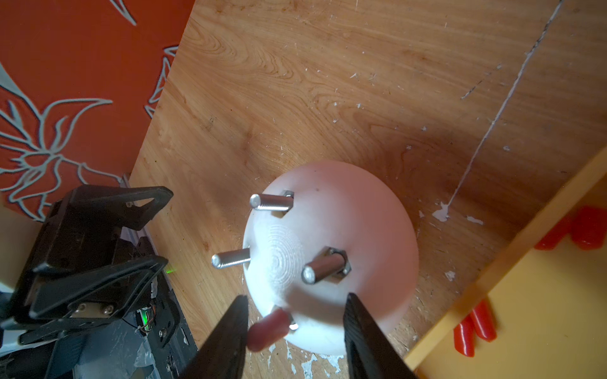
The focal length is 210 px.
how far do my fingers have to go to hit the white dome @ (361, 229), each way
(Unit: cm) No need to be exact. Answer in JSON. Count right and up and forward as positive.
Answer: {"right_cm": 3, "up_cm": 2, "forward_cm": 2}
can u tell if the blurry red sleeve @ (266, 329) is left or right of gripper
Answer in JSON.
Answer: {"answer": "left"}
